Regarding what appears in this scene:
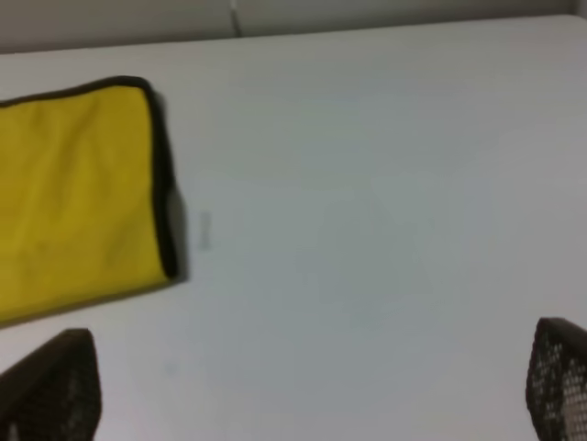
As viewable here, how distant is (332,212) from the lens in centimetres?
44.8

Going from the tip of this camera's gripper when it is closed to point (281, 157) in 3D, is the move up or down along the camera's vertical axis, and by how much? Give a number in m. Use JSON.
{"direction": "up", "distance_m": 0.085}

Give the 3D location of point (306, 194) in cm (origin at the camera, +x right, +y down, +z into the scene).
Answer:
(0.9, -2.2, 46.2)

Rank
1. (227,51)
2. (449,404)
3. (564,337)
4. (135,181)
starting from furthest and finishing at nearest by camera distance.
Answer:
1. (227,51)
2. (135,181)
3. (449,404)
4. (564,337)

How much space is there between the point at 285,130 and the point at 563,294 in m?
0.266

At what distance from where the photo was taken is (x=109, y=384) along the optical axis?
0.371 meters

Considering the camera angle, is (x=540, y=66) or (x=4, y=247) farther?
(x=540, y=66)

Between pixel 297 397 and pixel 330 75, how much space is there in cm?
32.6

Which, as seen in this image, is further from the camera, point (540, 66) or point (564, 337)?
point (540, 66)

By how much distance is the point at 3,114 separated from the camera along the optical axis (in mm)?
520

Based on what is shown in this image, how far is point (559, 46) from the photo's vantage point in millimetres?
562

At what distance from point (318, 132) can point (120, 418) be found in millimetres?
286

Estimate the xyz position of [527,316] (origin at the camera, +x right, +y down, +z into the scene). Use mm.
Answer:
(157, 65, 382)

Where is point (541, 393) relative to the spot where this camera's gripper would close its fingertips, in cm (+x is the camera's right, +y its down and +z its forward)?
(5.1, 0.7, 0.1)

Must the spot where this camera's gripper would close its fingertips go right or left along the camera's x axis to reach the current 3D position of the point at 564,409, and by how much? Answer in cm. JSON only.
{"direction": "right", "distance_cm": 5.1}

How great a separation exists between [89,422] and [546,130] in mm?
469

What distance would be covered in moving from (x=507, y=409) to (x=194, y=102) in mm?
380

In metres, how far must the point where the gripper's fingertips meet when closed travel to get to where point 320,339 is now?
0.266

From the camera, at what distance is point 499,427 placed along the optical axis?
1.111 ft

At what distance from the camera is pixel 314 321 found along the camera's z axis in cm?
39.0

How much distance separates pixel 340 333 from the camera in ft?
1.255

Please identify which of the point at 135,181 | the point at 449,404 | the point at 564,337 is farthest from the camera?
the point at 135,181

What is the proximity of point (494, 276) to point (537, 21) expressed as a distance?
328 millimetres

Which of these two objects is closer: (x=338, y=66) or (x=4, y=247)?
(x=4, y=247)

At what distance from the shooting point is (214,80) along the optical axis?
56.4 cm

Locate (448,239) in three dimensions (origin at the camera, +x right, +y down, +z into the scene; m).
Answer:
(0.116, 0.014, 0.426)

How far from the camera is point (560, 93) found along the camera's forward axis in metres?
0.518
